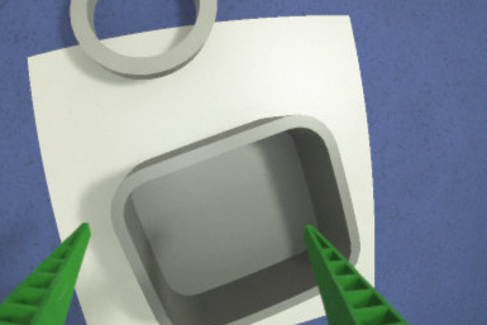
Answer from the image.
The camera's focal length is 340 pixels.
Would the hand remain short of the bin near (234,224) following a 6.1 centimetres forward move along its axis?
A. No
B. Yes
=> B. Yes
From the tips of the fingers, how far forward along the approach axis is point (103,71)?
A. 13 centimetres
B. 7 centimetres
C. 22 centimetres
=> A. 13 centimetres
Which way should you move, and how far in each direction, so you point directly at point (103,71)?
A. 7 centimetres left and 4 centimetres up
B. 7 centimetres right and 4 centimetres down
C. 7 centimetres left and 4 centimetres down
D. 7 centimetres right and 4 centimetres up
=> A. 7 centimetres left and 4 centimetres up
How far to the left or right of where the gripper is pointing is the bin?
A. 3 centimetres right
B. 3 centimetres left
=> A. 3 centimetres right
